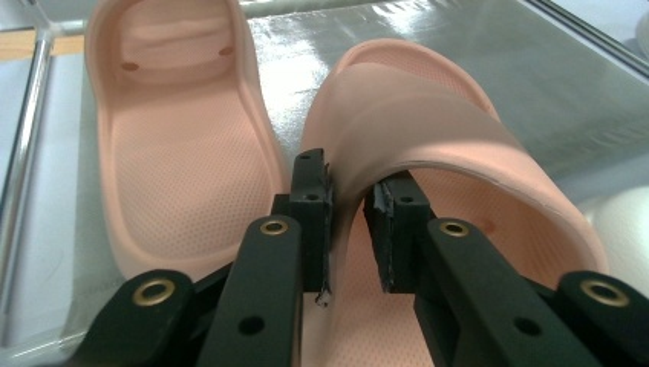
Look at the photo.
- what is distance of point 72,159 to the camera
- 196 millimetres
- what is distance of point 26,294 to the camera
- 150 millimetres
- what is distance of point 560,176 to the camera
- 211 millimetres
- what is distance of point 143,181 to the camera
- 150 millimetres
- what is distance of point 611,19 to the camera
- 347 millimetres
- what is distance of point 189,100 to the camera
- 193 millimetres
